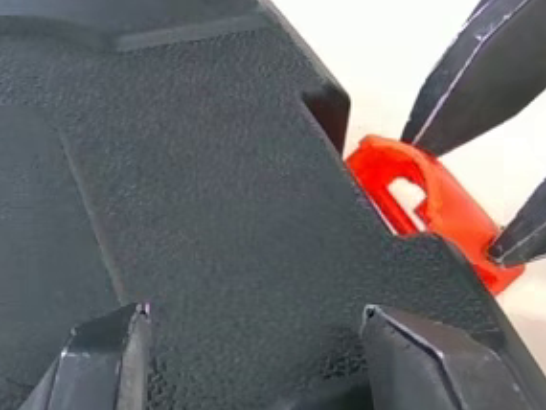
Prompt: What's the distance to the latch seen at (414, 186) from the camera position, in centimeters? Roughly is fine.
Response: Somewhere near 15 cm.

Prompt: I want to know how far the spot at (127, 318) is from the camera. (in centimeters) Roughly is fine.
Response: It's about 8 cm away.

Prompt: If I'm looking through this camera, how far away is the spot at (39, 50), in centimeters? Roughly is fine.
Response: 14 cm from the camera.

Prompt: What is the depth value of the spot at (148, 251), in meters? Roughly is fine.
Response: 0.11 m, roughly.

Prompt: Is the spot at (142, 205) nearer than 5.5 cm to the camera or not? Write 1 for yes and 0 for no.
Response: 0

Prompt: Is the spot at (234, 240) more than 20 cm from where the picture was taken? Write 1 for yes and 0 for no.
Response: 0

